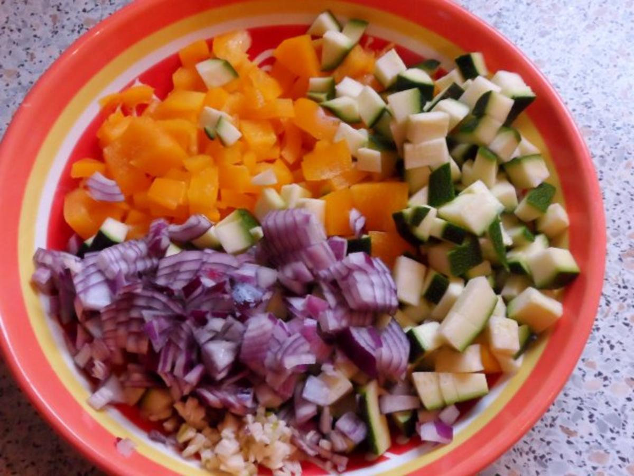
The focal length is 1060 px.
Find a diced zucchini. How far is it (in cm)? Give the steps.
Location: (468, 313)
Edges: (450, 345), (487, 281)
Span in the image = sqrt((487 - 450)**2 + (345 - 281)**2) = 74 px
Actual span ~ 2.8 cm
Depth = focal length * actual span / span in the image = 1060 * 2.8 / 74 = 40.1 cm
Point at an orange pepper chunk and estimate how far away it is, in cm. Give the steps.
Location: (149, 147)
Edges: (123, 133), (180, 164)
Span in the image = sqrt((180 - 123)**2 + (164 - 133)**2) = 65 px
Actual span ~ 2.6 cm
Depth = focal length * actual span / span in the image = 1060 * 2.6 / 65 = 42.4 cm
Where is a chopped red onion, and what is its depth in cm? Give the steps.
Location: (189, 228)
Edges: (169, 235), (210, 221)
Span in the image = sqrt((210 - 169)**2 + (235 - 221)**2) = 43 px
Actual span ~ 1.7 cm
Depth = focal length * actual span / span in the image = 1060 * 1.7 / 43 = 41.9 cm
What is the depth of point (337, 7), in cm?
45.2
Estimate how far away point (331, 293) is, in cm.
40.5
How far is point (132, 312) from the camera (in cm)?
39.4
